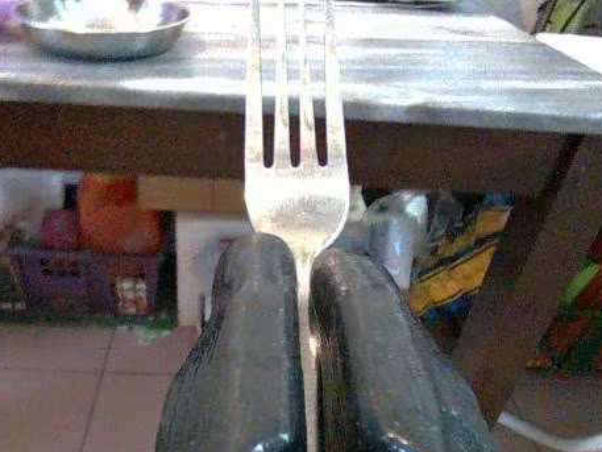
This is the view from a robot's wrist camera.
distance to the spot at pixel (530, 198) minus distance to the upright fork seen at (297, 195) - 432 mm
camera distance the spot at pixel (416, 269) minus the spot at pixel (451, 74) - 502 mm
camera distance difference the spot at pixel (45, 227) vs the spot at pixel (522, 158) - 530 mm
measured distance the spot at pixel (45, 227) to the upright fork seen at (297, 195) - 1023 mm
farther of the spot at pixel (88, 388) and the spot at pixel (191, 127) - The spot at pixel (88, 388)
the spot at pixel (191, 127) to the spot at pixel (530, 198) straight line - 346 mm
